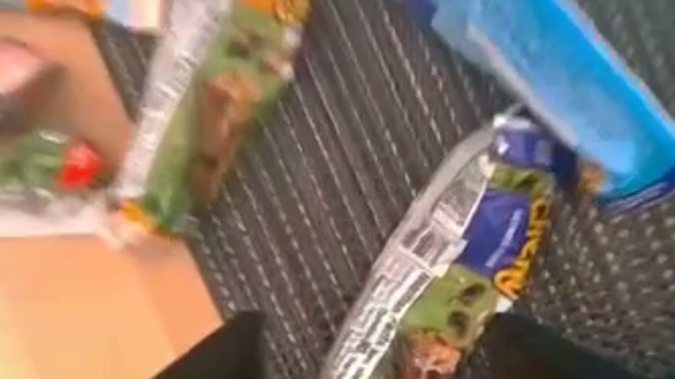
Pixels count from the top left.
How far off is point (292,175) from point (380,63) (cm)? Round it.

4

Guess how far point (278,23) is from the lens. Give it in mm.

199

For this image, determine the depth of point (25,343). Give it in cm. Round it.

21

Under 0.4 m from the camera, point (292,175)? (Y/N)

Y

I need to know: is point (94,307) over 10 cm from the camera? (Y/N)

Y

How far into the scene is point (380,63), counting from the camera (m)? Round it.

0.21

